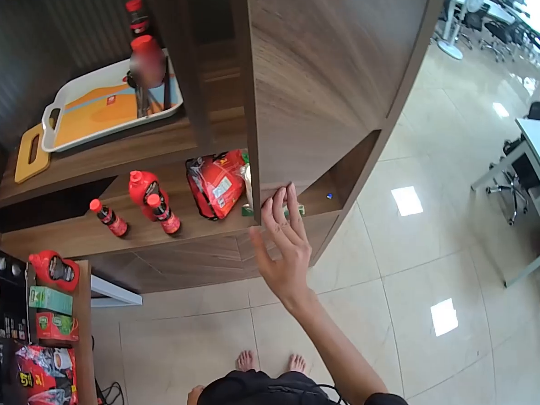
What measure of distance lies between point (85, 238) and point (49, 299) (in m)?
0.295

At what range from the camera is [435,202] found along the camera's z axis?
5.977 ft

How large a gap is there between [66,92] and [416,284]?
76.38 inches

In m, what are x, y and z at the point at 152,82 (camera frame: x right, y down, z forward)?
(-0.259, -0.278, 0.556)

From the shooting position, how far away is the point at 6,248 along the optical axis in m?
0.796

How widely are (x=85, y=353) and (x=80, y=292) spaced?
0.703 feet

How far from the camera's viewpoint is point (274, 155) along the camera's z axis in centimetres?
29.5

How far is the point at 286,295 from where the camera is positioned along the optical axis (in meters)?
0.396

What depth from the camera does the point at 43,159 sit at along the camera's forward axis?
477mm

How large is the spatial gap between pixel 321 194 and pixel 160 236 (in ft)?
1.851

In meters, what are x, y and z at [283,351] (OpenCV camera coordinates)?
(0.096, 0.810, 1.380)

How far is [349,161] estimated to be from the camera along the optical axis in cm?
77.4

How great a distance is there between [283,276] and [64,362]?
0.773 metres

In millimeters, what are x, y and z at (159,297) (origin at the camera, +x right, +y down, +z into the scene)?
(-657, 581, 1533)

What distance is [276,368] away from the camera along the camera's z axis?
131.4 centimetres

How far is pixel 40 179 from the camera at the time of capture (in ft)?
1.532

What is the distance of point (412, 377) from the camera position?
51.29 inches
